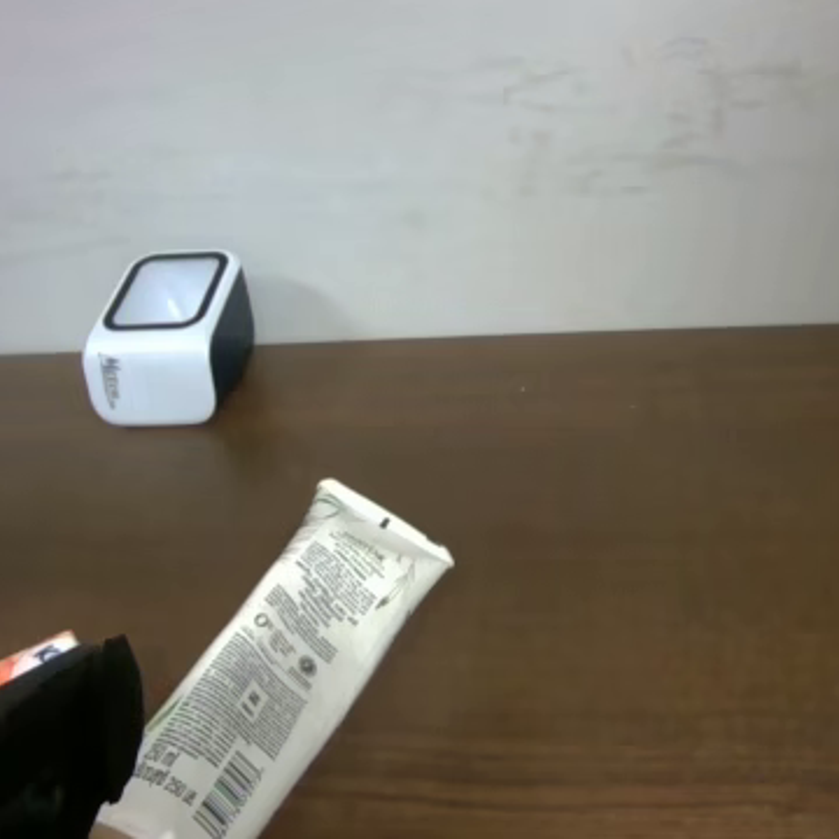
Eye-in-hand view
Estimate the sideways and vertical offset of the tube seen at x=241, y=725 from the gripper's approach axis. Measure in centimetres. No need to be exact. Left: 9 cm, down: 13 cm.
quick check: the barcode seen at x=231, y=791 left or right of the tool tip Left.
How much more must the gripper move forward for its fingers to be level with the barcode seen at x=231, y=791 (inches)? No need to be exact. 4 in.
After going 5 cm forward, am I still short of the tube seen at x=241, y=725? Yes.
